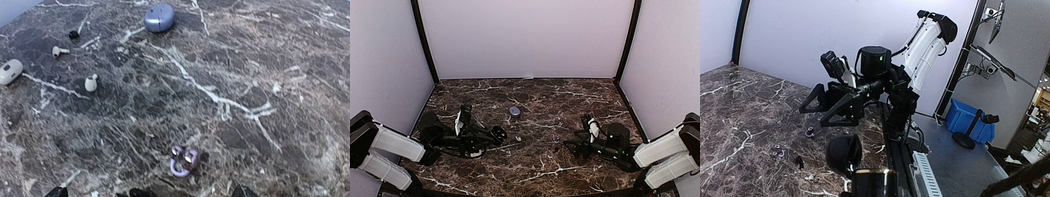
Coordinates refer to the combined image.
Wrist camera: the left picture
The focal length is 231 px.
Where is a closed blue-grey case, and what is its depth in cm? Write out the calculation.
Pixel: (160, 17)
Edge pixels: (144, 18), (174, 18)
Size in pixels = 174 − 144 = 30 px
Real size ≈ 4.5 cm
Depth = focal length × real size / size in pixels = 231 × 4.5 / 30 = 34.6 cm
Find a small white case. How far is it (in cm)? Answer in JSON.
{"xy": [9, 71], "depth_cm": 34.2}
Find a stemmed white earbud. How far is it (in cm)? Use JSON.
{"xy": [60, 51], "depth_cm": 37.5}
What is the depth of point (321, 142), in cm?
16.8
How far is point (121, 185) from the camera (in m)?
0.19
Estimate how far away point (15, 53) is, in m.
0.43
